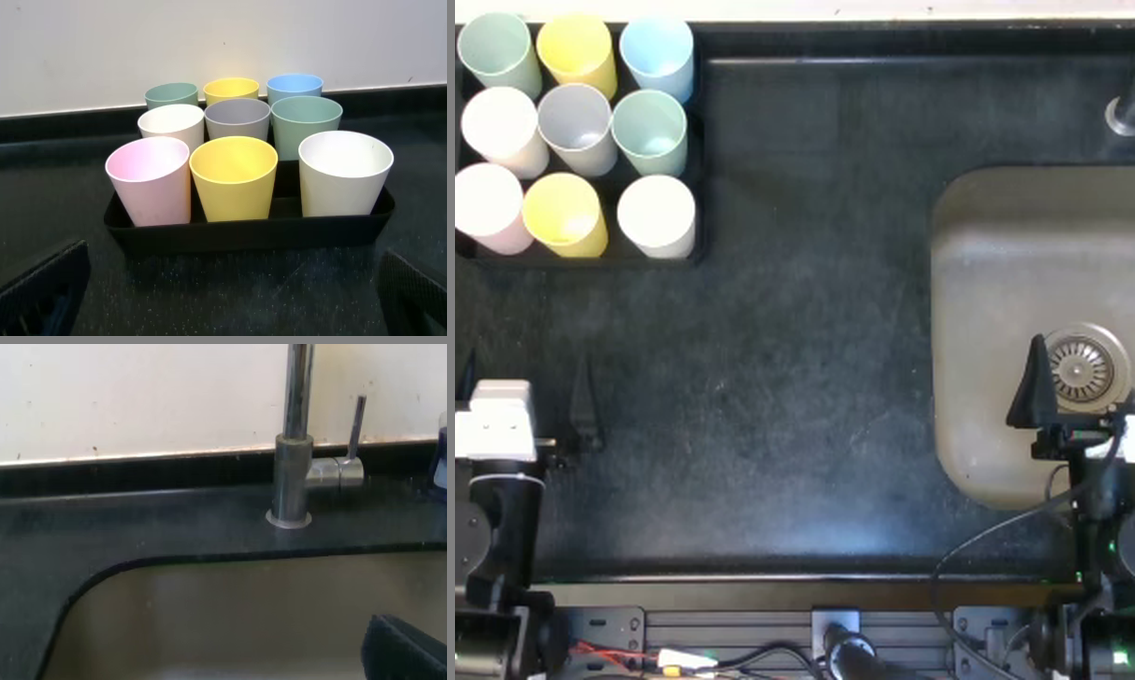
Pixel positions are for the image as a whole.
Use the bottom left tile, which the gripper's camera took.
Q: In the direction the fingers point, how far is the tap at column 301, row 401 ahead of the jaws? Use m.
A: About 0.322 metres.
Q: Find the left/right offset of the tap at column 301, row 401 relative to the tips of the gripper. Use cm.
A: Right: 10.8 centimetres.
